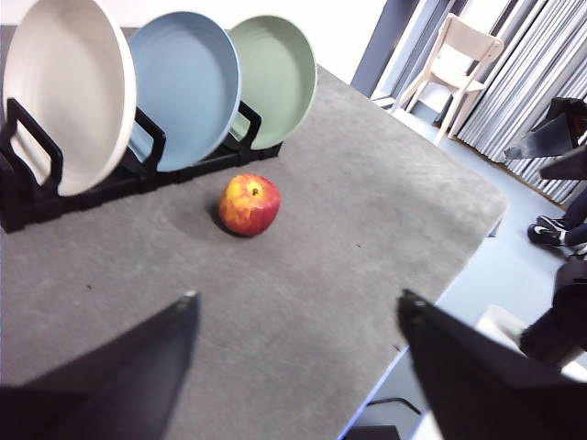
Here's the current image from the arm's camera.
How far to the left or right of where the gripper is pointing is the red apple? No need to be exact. 6 cm to the left
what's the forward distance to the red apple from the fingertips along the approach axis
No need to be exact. 35 cm
